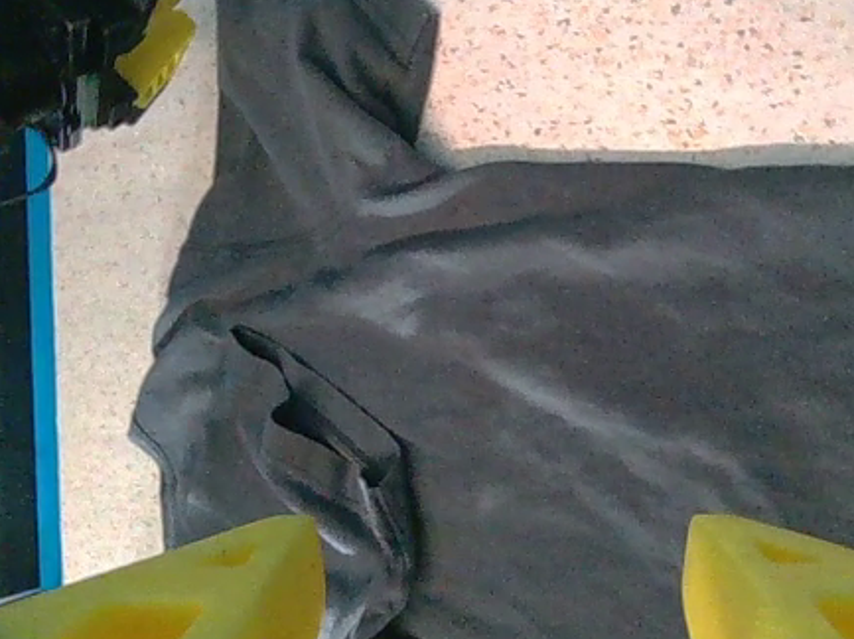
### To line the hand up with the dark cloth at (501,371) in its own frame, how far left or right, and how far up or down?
right: 0.3 centimetres, then down: 11.2 centimetres

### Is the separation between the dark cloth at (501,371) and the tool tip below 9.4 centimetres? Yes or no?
no

